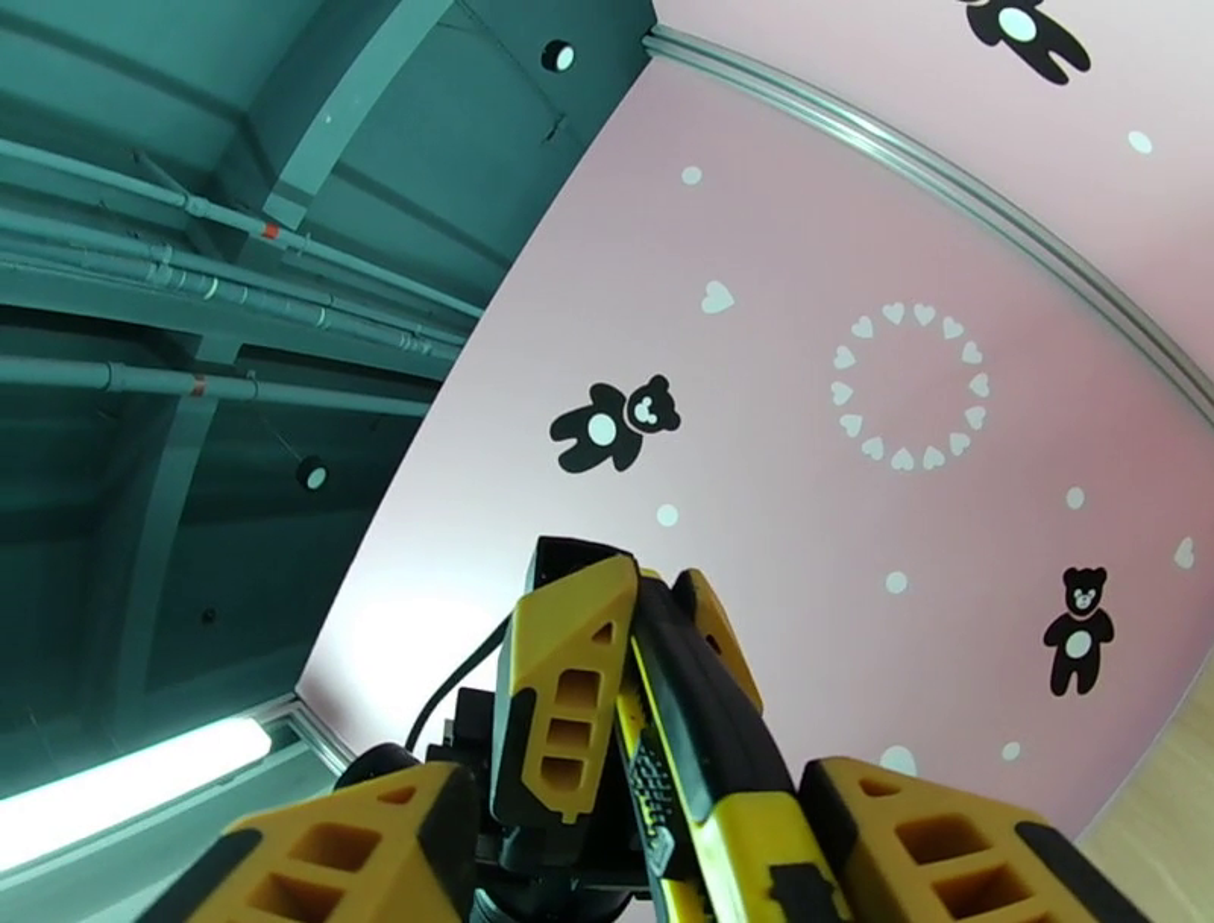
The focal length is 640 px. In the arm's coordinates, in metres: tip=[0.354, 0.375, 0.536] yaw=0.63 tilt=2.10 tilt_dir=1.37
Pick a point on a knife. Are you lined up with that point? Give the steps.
Knife: at (689, 744)
Going straight down, the gripper lands at: (666, 809)
Error right in the image ≈ 0.010 m
Error up in the image ≈ -0.003 m
Image right, in the arm's axes = (cos(yaw), sin(yaw)) = (cos(0.63), sin(0.63)) = (0.808, 0.589)
Image up, in the arm's axes = (-sin(yaw), cos(yaw)) = (-0.589, 0.808)
Move = error right × image right + error up × image up = 0.010 × (0.808, 0.589) + (-0.003) × (-0.589, 0.808) = (0.010, 0.003) m
New position = tip + move = (0.354, 0.375) + (0.010, 0.003) = (0.364, 0.378) m
Length of the move = √(0.010² + 0.003²) = 0.010 m
Lined up (within 0.02 m)? 0.010 < 0.02, so yes
